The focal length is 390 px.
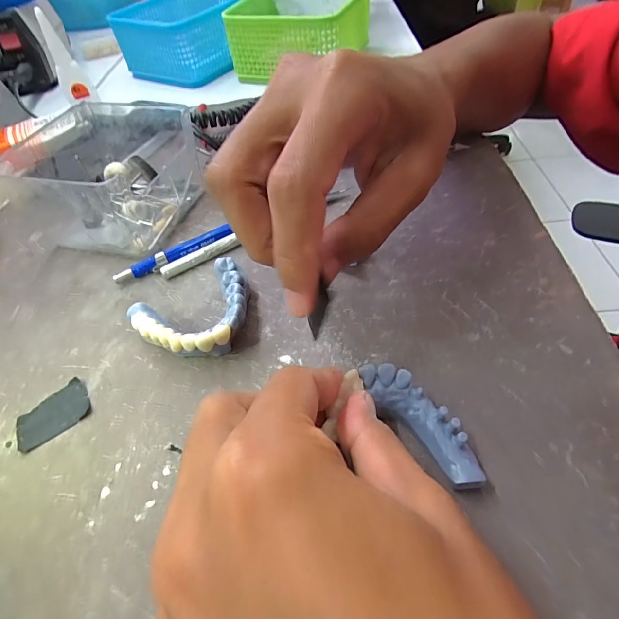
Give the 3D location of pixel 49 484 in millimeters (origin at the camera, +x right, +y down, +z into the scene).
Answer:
(-112, 75, 168)

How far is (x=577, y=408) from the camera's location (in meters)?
0.168

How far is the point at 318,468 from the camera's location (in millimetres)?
84

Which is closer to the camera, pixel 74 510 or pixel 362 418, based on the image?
pixel 362 418

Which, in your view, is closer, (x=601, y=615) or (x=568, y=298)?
(x=601, y=615)

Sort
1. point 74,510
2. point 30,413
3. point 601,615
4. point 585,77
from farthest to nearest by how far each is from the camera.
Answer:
1. point 585,77
2. point 30,413
3. point 74,510
4. point 601,615

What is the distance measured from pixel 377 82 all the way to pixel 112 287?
193 mm

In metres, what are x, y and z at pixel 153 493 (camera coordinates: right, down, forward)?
(-0.064, 0.075, 0.162)

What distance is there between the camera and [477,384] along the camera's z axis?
0.178 meters

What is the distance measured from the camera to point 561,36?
0.284m

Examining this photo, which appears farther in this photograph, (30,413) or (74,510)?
(30,413)

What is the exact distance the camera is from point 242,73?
422 millimetres

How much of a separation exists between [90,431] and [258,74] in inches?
15.40

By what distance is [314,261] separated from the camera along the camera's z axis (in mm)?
131

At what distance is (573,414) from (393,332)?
8.3 centimetres

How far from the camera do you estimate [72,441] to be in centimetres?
18.0

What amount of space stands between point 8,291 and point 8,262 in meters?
0.033

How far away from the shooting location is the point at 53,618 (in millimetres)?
138

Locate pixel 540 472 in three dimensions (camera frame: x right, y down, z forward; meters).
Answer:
(0.089, 0.063, 0.154)

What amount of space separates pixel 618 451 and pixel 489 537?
0.063m

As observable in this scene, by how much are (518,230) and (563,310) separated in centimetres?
6.3

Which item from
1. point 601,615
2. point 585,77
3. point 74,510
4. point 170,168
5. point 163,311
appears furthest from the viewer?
point 170,168

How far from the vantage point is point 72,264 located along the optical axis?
10.16 inches
